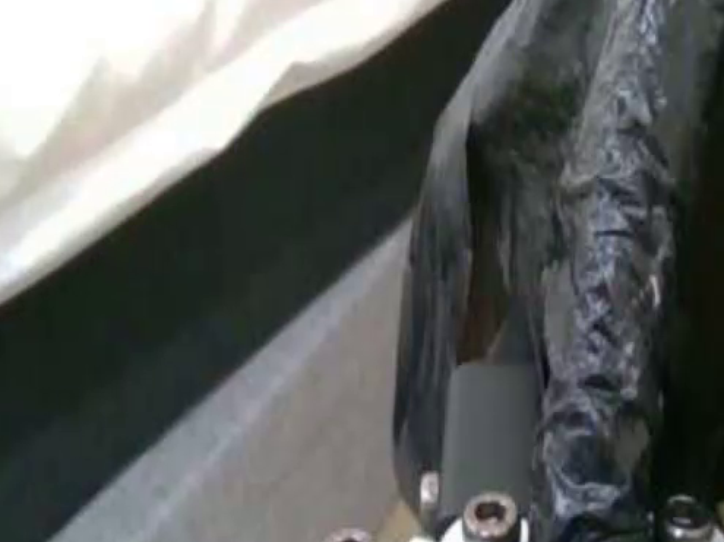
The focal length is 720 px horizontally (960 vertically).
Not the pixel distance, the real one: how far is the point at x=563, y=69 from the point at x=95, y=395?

0.322 meters

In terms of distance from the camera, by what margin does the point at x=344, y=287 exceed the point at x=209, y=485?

0.076 meters

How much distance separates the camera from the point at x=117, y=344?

0.402 meters

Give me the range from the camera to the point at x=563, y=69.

0.140 meters

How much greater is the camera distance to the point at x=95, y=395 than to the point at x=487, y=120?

0.242 meters

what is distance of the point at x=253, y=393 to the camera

0.466 meters

